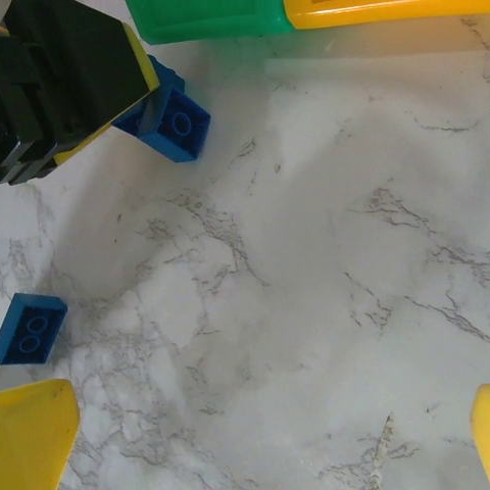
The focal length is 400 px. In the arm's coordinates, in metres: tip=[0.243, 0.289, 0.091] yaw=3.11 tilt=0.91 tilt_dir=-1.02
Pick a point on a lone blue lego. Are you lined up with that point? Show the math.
Lone blue lego: pixel (31, 327)
Spot straight below the gripper: (392, 389)
Offset right in the picture ≈ -0.252 m
Offset up in the picture ≈ 0.034 m
Picture right, in the arm's axes = (cos(yaw), sin(yaw)) = (cos(3.11), sin(3.11)) = (-1.000, 0.032)
Picture up, in the arm's axes = (-sin(yaw), cos(yaw)) = (-0.032, -1.000)
Move = offset right × picture right + offset up × picture up = -0.252 × (-1.000, 0.032) + 0.034 × (-0.032, -1.000) = (0.251, -0.042) m
Target = tip + move = (0.243, 0.289) + (0.251, -0.042) = (0.494, 0.247) m
Distance to move = √(0.251² + (-0.042)²) = 0.254 m
Lined up (within 0.02 m)? 0.254 ≥ 0.02, so no
